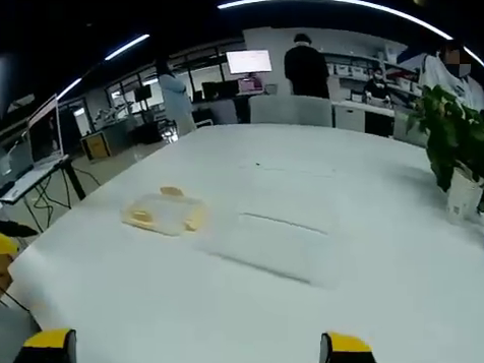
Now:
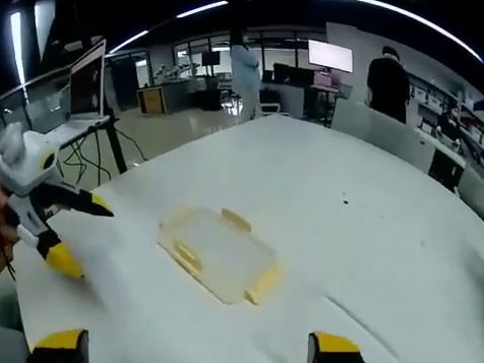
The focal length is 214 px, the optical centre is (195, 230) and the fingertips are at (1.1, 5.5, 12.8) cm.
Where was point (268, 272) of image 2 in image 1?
[198, 209]
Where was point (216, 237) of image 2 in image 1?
[160, 206]
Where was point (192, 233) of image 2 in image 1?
[143, 206]
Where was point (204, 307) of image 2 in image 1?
[158, 241]
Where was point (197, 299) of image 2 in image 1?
[153, 239]
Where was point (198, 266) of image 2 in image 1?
[150, 219]
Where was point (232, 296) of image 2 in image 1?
[176, 230]
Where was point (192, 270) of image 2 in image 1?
[146, 225]
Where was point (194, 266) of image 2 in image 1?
[147, 221]
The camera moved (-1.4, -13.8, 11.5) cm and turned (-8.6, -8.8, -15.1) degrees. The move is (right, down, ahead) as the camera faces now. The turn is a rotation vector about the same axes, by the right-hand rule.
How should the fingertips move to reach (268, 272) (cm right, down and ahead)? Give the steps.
In image 1: (198, 209)
Lens distortion: small
With the camera's turn undone = (198, 209) rotated by (8.6, 8.8, 15.1) degrees = (241, 182)
Parallax in y = 182 - 272 = -90 px
Pixels from centre = 182 - 230 = -48 px
Depth = (focal length * move down - pixels from centre * move ahead) / parallax = (214 * (-13.8) - (-48) * 11.5) / (-90) = (-2953.2 - (-552)) / (-90) = -2401.2 / (-90) = 26.7 cm
Right of the camera ≈ 9.7 cm
Down from the camera ≈ 5.5 cm
From the fingertips = (right, down, depth) - fingertips = (9.7, 5.5, 26.7) - (1.1, 5.5, 12.8) = (8.6, 0.0, 13.9) cm
Would closing now pinch that exact spot? no
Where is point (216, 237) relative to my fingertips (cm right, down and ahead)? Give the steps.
In image 1: (160, 206)
Lens distortion: small
With the camera's turn undone = (160, 206) rotated by (8.6, 8.8, 15.1) degrees = (204, 169)
Parallax in y = 169 - 237 = -68 px
Pixels from centre = 169 - 230 = -61 px
Depth = (focal length * move down - pixels from centre * move ahead) / parallax = (214 * (-13.8) - (-61) * 11.5) / (-68) = (-2953.2 - (-701.5)) / (-68) = -2251.7 / (-68) = 33.1 cm
Right of the camera = (x - centre x) * depth / focal length = (216 - 195) * 33.1 / 214 = 3.2 cm
Down from the camera = (y - centre y) * depth / focal length = (237 - 230) * 33.1 / 214 = 1.1 cm
From the fingertips = (right, down, depth) - fingertips = (3.2, 1.1, 33.1) - (1.1, 5.5, 12.8) = (2.1, -4.4, 20.3) cm
Would closing now pinch that exact spot? no
